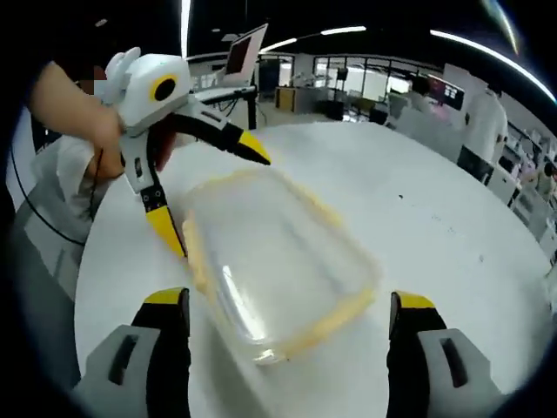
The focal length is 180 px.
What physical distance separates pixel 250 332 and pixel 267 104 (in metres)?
5.675

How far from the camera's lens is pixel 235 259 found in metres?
0.198

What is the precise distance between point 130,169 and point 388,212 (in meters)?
0.343

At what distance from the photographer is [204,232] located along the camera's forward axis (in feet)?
0.742

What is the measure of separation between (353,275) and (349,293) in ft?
0.078

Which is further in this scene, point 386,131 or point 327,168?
point 386,131

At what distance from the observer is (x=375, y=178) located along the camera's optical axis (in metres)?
0.354

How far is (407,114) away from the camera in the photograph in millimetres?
838

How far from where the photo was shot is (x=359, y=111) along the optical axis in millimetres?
4200

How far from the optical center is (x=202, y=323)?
0.454ft

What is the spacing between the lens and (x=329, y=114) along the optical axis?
14.006ft

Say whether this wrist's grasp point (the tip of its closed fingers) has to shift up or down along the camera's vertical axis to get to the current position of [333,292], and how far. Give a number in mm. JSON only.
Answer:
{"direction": "down", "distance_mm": 25}

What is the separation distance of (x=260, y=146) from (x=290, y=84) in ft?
17.862

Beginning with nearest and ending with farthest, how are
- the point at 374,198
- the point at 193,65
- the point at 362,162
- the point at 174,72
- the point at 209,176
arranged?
the point at 174,72
the point at 374,198
the point at 209,176
the point at 362,162
the point at 193,65

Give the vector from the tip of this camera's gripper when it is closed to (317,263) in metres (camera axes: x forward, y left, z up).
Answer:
(0.070, -0.024, -0.001)

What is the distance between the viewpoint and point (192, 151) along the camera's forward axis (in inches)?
18.06

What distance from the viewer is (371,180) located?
342 mm

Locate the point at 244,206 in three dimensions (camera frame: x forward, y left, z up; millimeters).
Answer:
(269, 61, 8)

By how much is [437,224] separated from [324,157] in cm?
29.1

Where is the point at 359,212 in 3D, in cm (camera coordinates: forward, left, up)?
(26.5, -11.3, -0.1)

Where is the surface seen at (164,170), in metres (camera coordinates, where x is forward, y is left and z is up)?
(0.373, 0.293, 0.103)

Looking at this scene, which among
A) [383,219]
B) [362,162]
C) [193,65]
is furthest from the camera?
[193,65]

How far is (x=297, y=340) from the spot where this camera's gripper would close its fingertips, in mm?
55

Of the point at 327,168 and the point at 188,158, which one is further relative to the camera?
the point at 188,158

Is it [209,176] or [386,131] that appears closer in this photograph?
[209,176]

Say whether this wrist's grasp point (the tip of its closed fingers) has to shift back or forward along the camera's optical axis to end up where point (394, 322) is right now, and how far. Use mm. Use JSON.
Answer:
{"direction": "back", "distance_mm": 56}

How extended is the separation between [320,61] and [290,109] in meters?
2.095
